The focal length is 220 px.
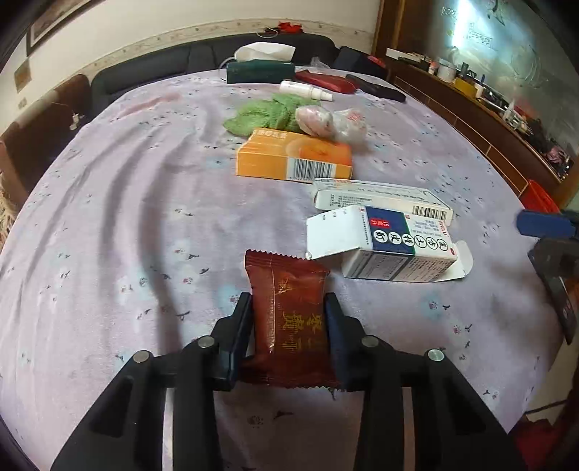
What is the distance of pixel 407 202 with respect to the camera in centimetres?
14.3

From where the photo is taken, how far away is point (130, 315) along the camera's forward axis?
109 mm

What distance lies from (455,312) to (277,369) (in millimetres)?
140

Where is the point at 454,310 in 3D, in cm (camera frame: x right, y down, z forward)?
(12.7, 5.6, 13.0)

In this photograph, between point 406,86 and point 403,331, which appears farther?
point 406,86

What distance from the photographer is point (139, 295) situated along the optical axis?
0.116 metres

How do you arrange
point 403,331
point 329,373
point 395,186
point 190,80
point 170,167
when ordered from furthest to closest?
point 190,80, point 170,167, point 395,186, point 403,331, point 329,373

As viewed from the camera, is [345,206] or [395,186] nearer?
[345,206]

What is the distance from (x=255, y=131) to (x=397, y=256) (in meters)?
0.173

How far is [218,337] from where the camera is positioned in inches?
3.24

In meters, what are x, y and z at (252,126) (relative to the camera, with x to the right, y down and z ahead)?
(-0.038, -0.115, 0.215)

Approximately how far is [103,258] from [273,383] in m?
0.156

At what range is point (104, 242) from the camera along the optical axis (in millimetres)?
139

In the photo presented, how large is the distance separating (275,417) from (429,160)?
0.335m

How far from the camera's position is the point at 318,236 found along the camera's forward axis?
13.2 centimetres

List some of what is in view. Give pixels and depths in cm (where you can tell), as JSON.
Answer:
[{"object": "white bottle", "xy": [304, 90], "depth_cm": 33.9}, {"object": "red pouch", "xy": [324, 80], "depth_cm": 41.8}, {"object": "dark sofa", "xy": [152, 68]}, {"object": "black case", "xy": [375, 88], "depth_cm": 41.9}, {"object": "lilac floral cloth", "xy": [119, 202], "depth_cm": 16.6}, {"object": "green tissue box", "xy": [259, 70], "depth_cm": 36.3}]

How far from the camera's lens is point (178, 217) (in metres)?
0.163

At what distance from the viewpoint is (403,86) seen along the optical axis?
0.933 metres
